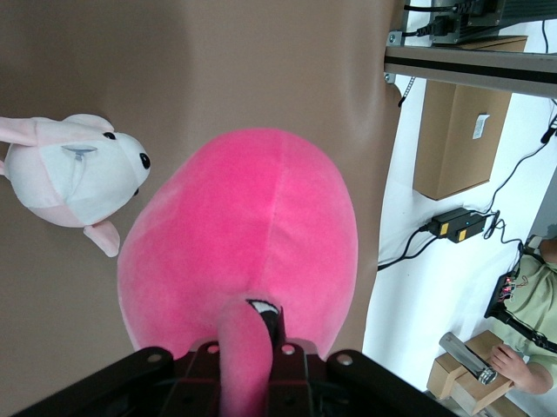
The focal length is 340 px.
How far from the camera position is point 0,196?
39.4 centimetres

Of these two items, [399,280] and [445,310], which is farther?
[445,310]

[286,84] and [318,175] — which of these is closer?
[318,175]

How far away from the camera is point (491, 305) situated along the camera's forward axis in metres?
1.261

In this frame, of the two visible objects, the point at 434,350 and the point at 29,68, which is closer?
the point at 29,68

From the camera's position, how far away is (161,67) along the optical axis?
415 millimetres

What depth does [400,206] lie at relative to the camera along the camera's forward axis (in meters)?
0.764

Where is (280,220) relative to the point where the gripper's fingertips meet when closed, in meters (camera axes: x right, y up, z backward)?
(0.010, 0.058, -0.001)

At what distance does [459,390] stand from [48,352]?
1296 mm

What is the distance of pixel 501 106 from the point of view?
67.3 centimetres

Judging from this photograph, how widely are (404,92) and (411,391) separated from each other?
0.613 m

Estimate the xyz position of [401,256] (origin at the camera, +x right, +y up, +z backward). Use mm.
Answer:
(306, -113, -856)

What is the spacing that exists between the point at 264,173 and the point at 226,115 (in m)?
0.332

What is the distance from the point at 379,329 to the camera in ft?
3.179

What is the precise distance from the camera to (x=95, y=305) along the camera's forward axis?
1.670ft

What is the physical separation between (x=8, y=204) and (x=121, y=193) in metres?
0.197

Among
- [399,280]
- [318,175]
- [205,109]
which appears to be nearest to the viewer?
[318,175]

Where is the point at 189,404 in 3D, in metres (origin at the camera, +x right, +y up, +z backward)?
(-0.024, -0.050, -0.086)

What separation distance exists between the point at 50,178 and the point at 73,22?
0.658ft

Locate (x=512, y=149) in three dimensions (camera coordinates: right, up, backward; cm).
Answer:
(60.6, 16.4, -87.7)

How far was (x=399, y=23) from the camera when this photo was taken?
554 millimetres

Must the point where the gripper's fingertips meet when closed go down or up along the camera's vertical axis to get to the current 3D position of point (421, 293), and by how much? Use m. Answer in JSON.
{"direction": "down", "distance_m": 0.175}

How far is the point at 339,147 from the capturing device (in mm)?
594

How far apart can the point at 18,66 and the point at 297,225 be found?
1.247 ft

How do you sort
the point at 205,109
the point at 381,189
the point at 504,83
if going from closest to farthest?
the point at 504,83
the point at 205,109
the point at 381,189

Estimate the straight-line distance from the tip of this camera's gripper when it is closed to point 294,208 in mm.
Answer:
67

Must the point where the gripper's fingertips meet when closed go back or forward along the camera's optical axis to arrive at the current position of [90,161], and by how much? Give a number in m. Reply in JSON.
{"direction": "forward", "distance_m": 0.124}
